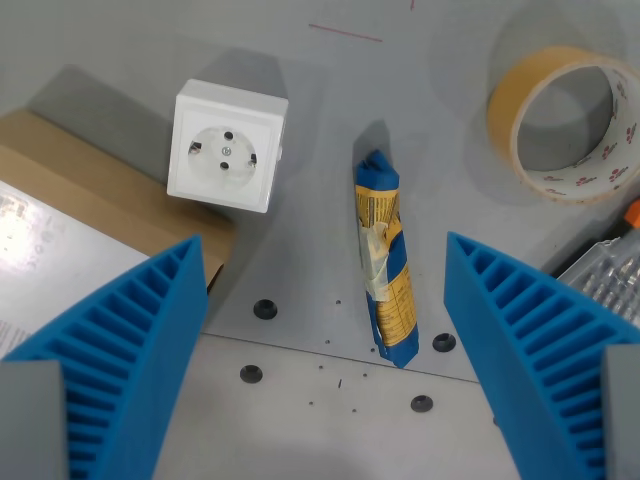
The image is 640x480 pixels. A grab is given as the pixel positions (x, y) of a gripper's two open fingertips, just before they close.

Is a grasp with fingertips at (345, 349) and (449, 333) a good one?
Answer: No

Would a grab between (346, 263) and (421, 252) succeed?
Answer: Yes

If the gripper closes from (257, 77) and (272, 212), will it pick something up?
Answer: Yes

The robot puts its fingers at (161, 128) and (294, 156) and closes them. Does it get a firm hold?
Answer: Yes

